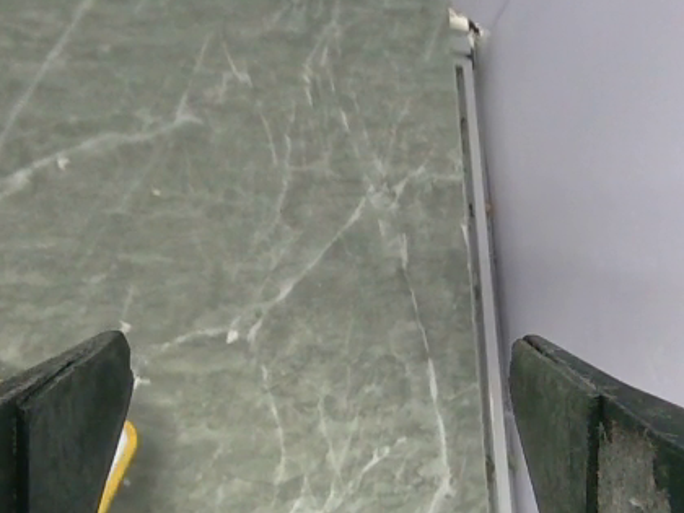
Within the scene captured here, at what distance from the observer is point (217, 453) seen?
44.3 cm

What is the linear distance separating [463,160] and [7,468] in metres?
0.55

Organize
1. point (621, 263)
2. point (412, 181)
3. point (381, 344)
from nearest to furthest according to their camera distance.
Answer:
point (621, 263)
point (381, 344)
point (412, 181)

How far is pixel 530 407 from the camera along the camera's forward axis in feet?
0.44

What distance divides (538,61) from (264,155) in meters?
0.26

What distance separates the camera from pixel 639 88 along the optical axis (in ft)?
1.40

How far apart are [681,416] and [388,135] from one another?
510 millimetres

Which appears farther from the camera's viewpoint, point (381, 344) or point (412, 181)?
point (412, 181)

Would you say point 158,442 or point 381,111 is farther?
point 381,111

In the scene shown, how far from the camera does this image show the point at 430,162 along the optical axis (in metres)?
0.59

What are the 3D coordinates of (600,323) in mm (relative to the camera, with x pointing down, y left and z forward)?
(46, -178, 440)

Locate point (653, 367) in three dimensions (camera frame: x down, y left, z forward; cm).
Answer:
(6.7, -18.8, 38.3)

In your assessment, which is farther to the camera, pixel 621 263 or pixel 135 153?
pixel 135 153

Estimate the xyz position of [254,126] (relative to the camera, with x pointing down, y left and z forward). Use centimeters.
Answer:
(-11.3, 7.6, 56.0)

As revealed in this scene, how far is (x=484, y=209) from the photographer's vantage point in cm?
59.1

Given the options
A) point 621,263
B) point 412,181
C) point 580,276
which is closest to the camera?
point 621,263

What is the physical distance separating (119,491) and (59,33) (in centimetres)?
38.6

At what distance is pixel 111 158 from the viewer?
0.52 meters

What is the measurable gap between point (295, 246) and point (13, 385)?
418 mm

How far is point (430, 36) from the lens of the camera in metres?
0.65

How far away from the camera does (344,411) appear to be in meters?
0.47

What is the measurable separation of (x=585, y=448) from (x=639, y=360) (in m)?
0.33

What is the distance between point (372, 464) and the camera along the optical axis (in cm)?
46.3
